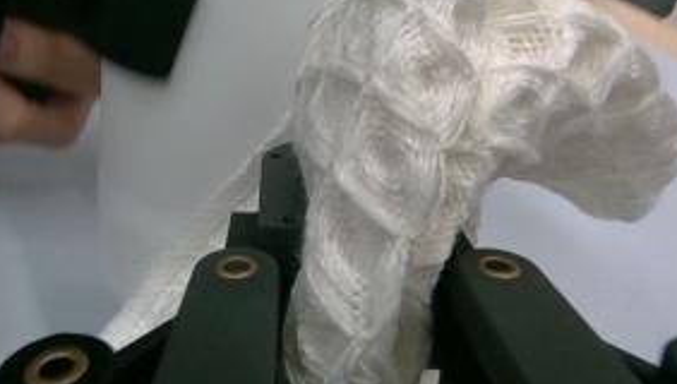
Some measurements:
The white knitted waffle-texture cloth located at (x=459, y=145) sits 72 mm from the camera.
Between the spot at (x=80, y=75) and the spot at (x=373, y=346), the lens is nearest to the spot at (x=373, y=346).
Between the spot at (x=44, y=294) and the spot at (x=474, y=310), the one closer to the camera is the spot at (x=474, y=310).
